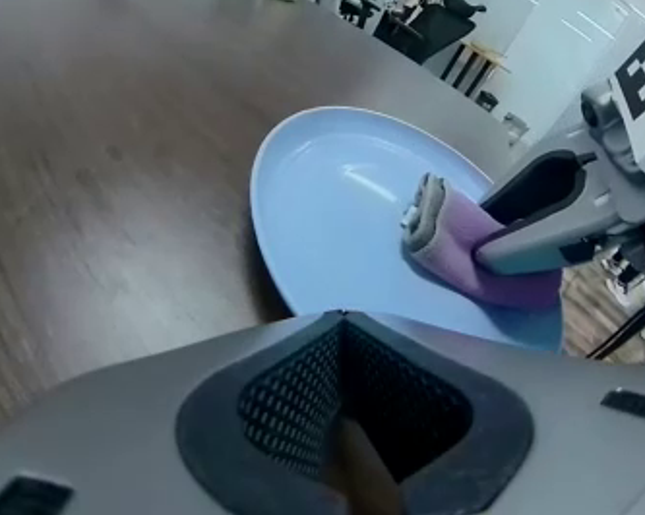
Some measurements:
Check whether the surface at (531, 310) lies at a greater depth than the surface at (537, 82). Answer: No.
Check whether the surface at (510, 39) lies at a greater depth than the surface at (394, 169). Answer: Yes.
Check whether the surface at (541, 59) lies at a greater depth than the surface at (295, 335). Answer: Yes.
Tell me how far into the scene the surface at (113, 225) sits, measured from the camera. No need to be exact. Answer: 6 inches.
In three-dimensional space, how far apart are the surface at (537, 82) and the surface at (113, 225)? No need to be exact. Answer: 211 inches.
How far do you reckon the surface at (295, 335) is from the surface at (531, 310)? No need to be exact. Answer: 7 inches.
